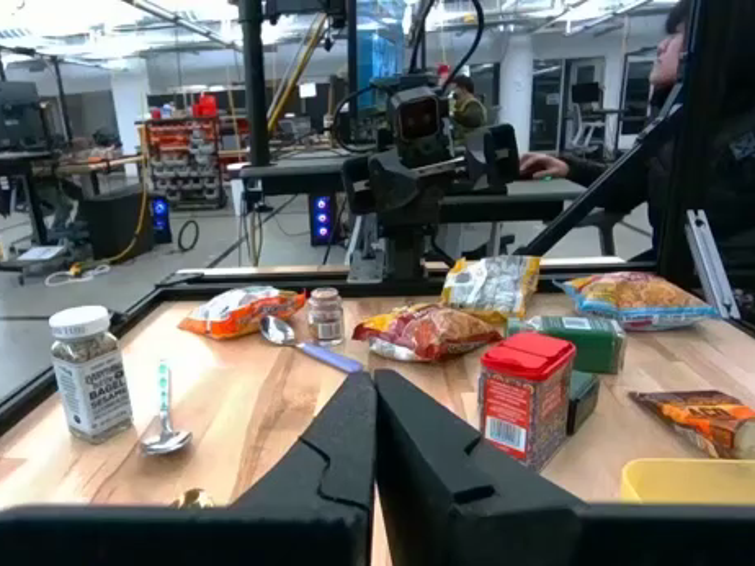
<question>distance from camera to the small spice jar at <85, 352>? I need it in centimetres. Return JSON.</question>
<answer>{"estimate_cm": 42.8}</answer>
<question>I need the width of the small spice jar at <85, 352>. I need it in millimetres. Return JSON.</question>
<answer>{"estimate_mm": 53}</answer>
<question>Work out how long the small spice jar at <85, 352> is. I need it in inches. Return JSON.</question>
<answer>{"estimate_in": 4.5}</answer>
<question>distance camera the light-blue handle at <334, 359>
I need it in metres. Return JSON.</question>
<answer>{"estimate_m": 0.565}</answer>
